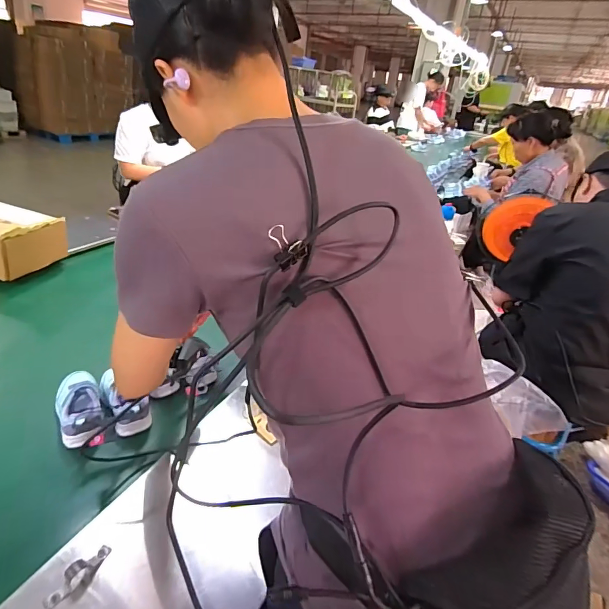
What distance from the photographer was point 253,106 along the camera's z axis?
0.39 meters

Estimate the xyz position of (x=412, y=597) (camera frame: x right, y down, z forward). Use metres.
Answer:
(0.091, 0.246, 0.381)

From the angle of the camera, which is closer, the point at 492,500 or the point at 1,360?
the point at 492,500

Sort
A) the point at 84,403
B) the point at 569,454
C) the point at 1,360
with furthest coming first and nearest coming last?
1. the point at 569,454
2. the point at 1,360
3. the point at 84,403

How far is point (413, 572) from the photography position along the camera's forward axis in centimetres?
39.1

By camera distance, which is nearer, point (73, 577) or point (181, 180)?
point (181, 180)

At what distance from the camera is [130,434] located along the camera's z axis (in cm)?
69.3

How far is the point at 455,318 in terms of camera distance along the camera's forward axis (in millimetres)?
420

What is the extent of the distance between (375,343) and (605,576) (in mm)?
1456

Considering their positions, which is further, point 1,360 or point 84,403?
point 1,360

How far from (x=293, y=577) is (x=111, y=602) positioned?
0.23m

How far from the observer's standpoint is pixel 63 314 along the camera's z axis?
947 mm

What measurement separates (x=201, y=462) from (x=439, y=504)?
377mm

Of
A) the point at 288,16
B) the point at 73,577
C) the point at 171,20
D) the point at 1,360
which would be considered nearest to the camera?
the point at 171,20

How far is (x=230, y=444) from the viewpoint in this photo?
0.67 m

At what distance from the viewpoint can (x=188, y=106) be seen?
41.1cm

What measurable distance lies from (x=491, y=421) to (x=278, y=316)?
0.29 metres

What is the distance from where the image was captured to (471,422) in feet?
1.44

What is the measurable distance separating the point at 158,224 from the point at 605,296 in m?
1.07

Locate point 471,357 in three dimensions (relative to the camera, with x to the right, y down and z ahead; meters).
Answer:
(0.171, 0.051, 0.430)

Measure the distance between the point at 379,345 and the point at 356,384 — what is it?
0.131 feet

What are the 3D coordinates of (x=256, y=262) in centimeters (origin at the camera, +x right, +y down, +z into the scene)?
(-4.0, -3.7, 32.5)

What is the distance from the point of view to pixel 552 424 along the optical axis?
2.634 ft
